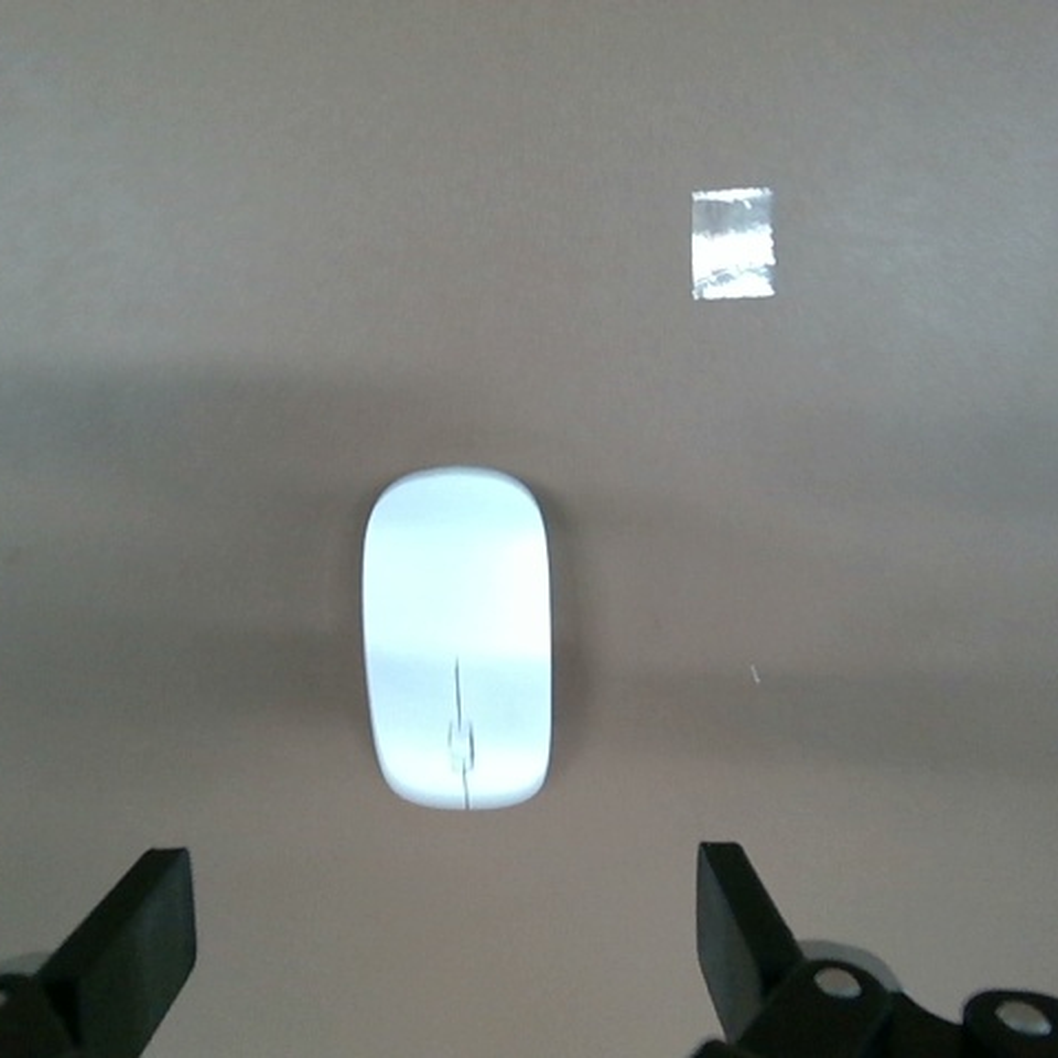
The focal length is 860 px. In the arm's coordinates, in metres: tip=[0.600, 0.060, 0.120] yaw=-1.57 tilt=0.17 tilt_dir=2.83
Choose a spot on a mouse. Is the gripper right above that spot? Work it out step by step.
Mouse: pixel (457, 635)
Spot straight below the gripper: (488, 645)
Offset right in the picture ≈ -0.010 m
Offset up in the picture ≈ 0.003 m
Picture right, in the arm's axes = (cos(yaw), sin(yaw)) = (cos(-1.57), sin(-1.57)) = (0.001, -1.000)
Picture up, in the arm's axes = (-sin(yaw), cos(yaw)) = (1.000, 0.001)
Move = offset right × picture right + offset up × picture up = -0.010 × (0.001, -1.000) + 0.003 × (1.000, 0.001) = (0.003, 0.010) m
Goal = tip + move = (0.600, 0.060) + (0.003, 0.010) = (0.603, 0.070) m
Length of the move = √(0.003² + 0.010²) = 0.010 m
Lined up (within 0.02 m)? 0.010 < 0.02, so yes
